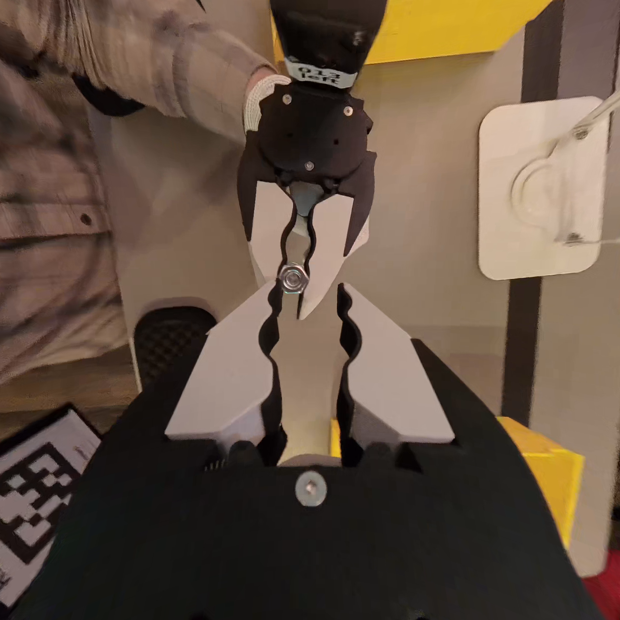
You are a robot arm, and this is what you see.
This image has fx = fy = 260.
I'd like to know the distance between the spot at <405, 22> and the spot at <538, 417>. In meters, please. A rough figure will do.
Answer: 0.56 m
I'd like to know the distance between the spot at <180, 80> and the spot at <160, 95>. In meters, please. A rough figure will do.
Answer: 0.04 m
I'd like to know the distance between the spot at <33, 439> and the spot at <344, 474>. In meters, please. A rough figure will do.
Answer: 0.80 m
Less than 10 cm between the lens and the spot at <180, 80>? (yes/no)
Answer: no
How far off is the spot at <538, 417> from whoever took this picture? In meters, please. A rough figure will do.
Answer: 0.41 m
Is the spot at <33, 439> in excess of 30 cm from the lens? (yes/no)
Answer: yes
